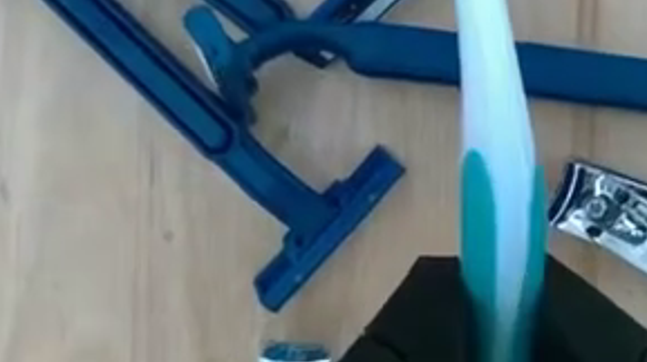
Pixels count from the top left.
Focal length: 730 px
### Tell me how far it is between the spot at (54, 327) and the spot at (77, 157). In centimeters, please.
3.7cm

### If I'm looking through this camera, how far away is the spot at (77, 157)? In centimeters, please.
16.5cm

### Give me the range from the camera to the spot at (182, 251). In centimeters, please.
16.3cm

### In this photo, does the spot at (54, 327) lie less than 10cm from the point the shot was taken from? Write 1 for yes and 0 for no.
0

